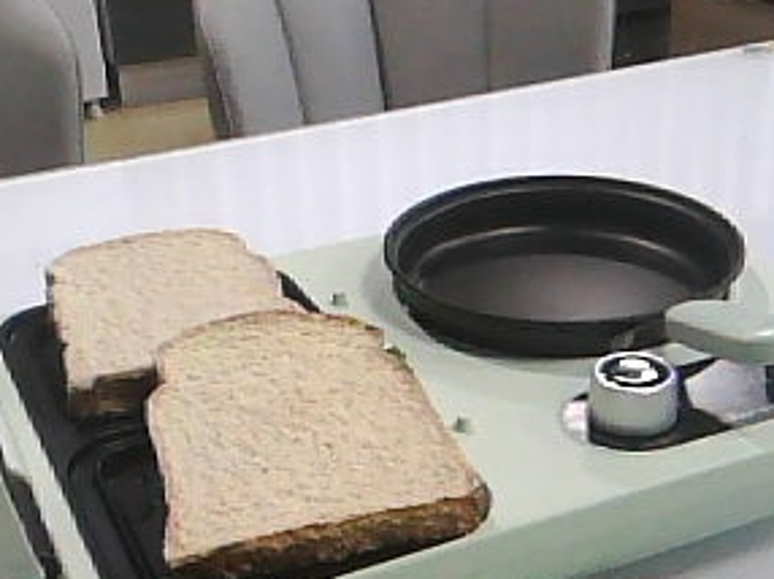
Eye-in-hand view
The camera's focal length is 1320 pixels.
Width of the browned bread located at (307,450) please. Don't use digits.
Answer:
Four inches.
Estimate the camera's range to the browned bread located at (307,450). Don't use digits.
Answer:
Eighteen inches.
